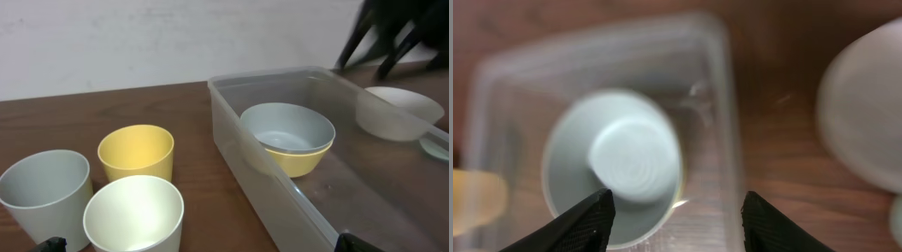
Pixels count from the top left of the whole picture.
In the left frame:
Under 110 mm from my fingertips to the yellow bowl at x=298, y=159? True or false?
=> false
